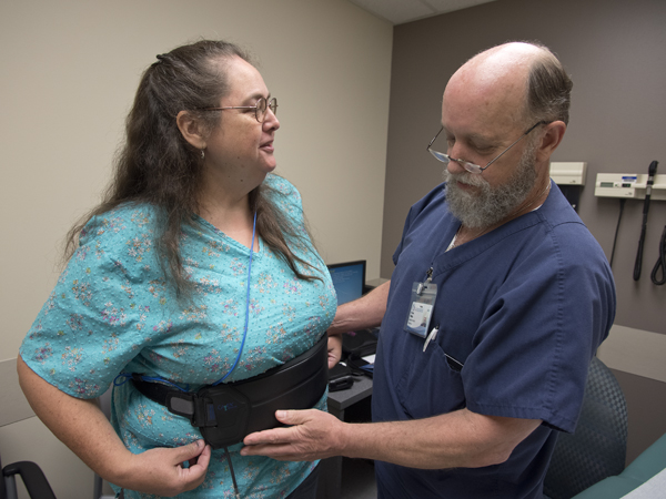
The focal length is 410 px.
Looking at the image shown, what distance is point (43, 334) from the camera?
0.77 metres

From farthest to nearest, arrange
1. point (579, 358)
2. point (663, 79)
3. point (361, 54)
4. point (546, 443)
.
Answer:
point (361, 54)
point (663, 79)
point (546, 443)
point (579, 358)

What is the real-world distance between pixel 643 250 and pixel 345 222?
5.47 feet

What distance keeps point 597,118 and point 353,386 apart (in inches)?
75.0

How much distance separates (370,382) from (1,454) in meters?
1.46

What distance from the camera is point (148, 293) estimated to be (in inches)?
31.5

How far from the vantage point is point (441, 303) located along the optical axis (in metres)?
0.97

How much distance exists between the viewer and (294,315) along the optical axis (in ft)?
3.02

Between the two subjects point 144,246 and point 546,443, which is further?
point 546,443

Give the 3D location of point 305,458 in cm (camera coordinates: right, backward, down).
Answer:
(-6, -91, 46)

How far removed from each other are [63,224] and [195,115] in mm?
972

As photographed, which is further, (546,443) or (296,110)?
(296,110)

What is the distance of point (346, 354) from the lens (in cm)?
218

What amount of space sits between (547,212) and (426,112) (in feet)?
7.07

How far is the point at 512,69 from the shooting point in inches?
32.2

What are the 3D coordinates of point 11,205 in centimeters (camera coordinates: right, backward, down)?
(-108, -139, -15)

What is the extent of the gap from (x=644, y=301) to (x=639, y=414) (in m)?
0.63

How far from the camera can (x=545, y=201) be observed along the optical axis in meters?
0.91

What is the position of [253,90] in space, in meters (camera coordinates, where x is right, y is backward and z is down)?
(-0.17, -0.91, -0.35)

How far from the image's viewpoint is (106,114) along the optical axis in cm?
158

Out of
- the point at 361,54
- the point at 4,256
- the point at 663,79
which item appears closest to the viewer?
the point at 4,256

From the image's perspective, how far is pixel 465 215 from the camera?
3.11ft

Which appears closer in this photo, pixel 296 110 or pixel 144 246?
pixel 144 246
